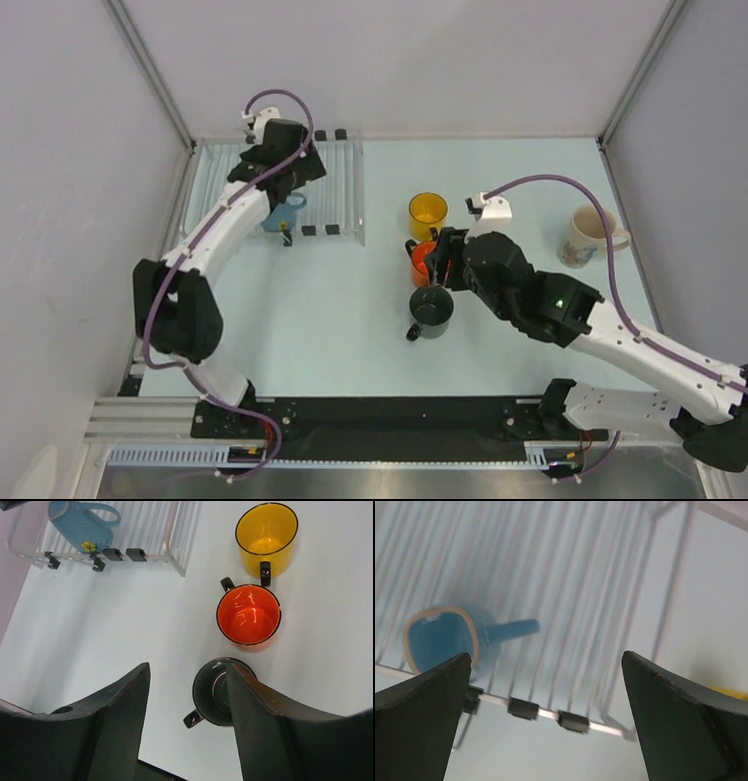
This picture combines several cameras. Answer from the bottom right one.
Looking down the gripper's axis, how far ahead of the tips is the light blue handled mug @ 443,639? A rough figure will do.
3 cm

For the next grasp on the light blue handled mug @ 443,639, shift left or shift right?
left

